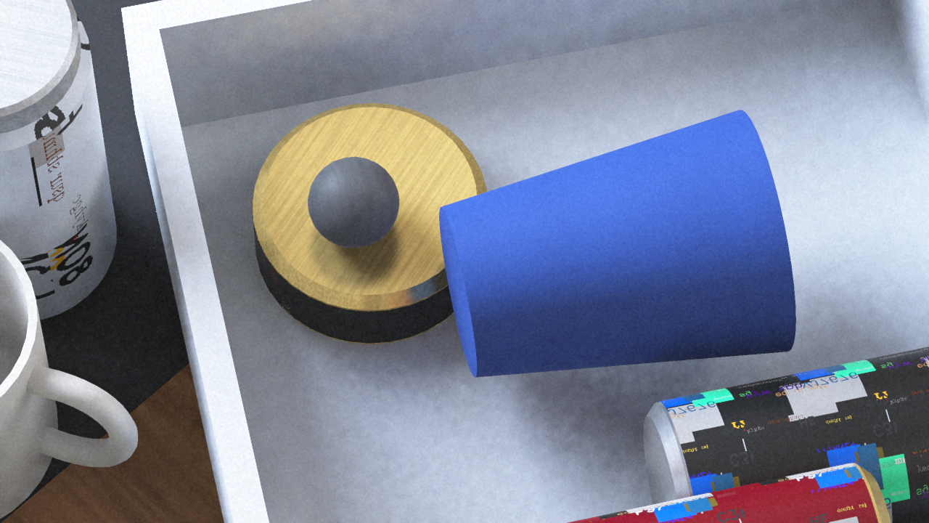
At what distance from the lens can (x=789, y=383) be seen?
1.359 meters

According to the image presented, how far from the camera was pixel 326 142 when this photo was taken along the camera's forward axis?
4.685 ft

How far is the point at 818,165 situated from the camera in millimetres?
1465

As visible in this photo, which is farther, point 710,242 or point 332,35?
point 332,35

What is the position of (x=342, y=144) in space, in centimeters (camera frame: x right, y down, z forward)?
(-4.4, -4.2, 142.8)

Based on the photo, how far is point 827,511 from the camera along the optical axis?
129.4 cm

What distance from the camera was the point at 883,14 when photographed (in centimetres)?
149.6

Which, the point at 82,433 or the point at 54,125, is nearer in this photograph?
the point at 54,125

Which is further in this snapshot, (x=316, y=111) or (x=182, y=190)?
(x=316, y=111)

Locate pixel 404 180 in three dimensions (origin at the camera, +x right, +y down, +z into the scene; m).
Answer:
(-0.022, -0.029, 1.421)

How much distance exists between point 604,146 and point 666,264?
0.132 m

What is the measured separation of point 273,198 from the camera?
141.7 cm

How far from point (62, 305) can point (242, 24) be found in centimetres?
12.1

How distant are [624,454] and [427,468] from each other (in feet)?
0.231

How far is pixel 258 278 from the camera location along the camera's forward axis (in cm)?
144.1

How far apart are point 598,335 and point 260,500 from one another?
0.131 m

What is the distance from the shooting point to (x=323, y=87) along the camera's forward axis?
1469mm
